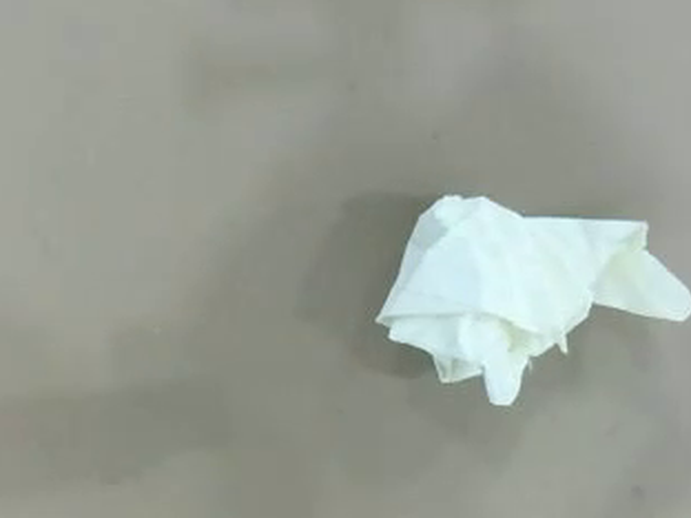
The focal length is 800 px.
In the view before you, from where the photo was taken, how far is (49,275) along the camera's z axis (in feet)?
0.729

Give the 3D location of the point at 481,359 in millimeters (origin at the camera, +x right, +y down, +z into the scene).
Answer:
(32, 24, 187)

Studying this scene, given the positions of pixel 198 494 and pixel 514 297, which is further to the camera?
pixel 198 494

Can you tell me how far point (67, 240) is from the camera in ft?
0.723

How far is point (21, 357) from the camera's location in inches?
8.95

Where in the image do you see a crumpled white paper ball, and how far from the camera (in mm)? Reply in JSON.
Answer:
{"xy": [519, 293], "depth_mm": 192}

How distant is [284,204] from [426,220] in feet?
0.135

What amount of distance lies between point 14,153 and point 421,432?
14.3cm

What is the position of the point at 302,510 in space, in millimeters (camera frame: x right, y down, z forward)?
(-14, 76, 238)

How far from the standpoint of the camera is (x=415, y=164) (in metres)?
0.217

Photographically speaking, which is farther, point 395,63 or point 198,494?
point 198,494

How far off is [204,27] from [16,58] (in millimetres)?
55

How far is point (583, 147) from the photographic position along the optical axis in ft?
0.709

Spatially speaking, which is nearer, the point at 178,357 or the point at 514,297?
the point at 514,297

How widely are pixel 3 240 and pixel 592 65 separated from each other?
6.83 inches

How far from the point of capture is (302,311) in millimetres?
225

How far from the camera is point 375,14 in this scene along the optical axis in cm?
20.9

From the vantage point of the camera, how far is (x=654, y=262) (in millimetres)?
204
